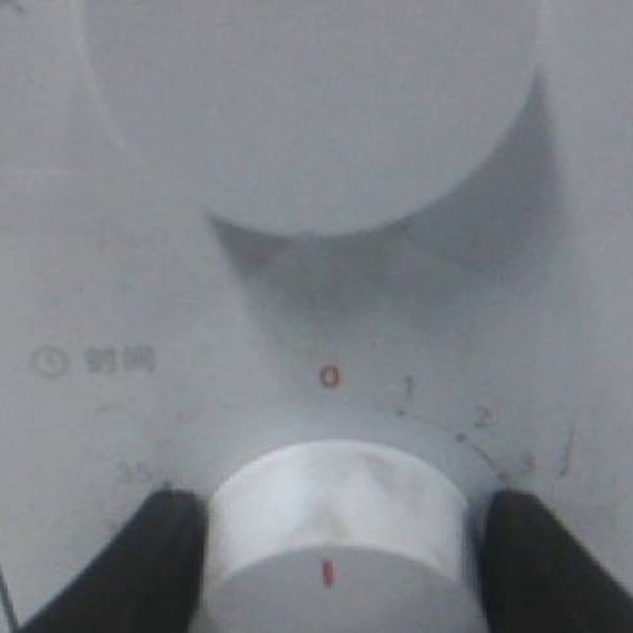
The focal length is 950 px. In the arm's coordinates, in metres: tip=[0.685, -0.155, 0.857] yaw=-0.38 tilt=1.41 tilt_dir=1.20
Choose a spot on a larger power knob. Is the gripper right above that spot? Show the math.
Larger power knob: pixel (310, 52)
Spot straight below the gripper: (340, 560)
Error right in the picture ~ 0.000 m
Error up in the picture ~ -0.013 m (as if seen from straight overhead; perspective puts the point's pixel above the landing spot)
Picture right, in the arm's axes = (cos(yaw), sin(yaw)) = (cos(-0.38), sin(-0.38)) = (0.929, -0.371)
Picture up, in the arm's axes = (-sin(yaw), cos(yaw)) = (0.371, 0.929)
Move = error right * picture right + error up * picture up = 0.000 * (0.929, -0.371) + (-0.013) * (0.371, 0.929) = (-0.005, -0.012) m
New position = tip + move = (0.685, -0.155) + (-0.005, -0.012) = (0.680, -0.167) m
Distance to move = sqrt((-0.005)**2 + (-0.012)**2) = 0.013 m
Lined up (within 0.02 m)? 0.013 < 0.02, so yes
